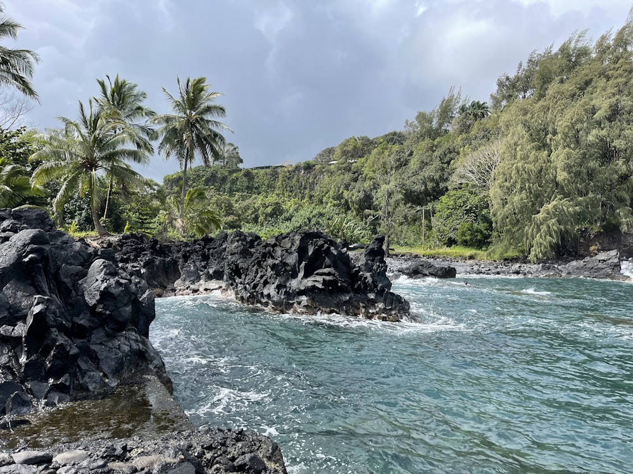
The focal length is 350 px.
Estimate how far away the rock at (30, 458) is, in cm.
297.3
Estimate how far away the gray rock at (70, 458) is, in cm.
312.9
